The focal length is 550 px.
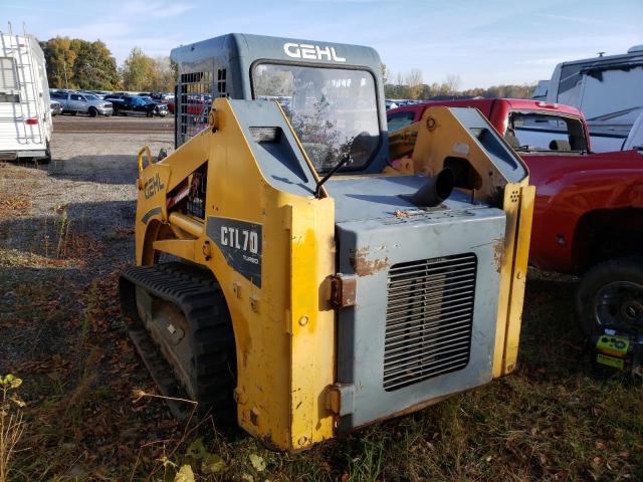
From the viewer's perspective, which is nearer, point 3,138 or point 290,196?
point 290,196

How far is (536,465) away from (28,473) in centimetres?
277

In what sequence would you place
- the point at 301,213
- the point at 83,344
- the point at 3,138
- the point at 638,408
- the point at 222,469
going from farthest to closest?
the point at 3,138 > the point at 83,344 > the point at 638,408 > the point at 222,469 > the point at 301,213

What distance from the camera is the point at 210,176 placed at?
9.82 feet

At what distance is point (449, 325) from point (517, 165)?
110 centimetres

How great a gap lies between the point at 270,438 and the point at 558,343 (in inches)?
115

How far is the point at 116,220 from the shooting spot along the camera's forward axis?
8.65 metres

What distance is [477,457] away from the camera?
3.12 metres

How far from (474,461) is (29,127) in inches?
514

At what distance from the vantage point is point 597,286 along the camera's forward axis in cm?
404

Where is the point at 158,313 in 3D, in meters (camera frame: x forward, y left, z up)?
(3.84, 1.15, -0.51)

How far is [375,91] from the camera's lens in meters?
3.93

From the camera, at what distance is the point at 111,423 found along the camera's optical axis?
3.40 metres

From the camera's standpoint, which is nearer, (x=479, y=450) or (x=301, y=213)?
(x=301, y=213)

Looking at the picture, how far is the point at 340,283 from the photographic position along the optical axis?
2.46 metres

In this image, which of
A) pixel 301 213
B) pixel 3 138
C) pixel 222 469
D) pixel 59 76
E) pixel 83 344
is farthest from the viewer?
pixel 59 76

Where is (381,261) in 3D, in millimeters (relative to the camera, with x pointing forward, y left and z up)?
(2551, -279, -96)

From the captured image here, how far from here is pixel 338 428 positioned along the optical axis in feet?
8.64

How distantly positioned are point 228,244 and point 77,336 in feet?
8.09

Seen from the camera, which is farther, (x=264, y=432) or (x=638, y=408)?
(x=638, y=408)

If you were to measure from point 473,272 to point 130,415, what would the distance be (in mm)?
2316

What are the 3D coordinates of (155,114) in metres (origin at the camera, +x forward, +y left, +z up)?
(39.84, 12.12, 9.19)

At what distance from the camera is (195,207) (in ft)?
12.0
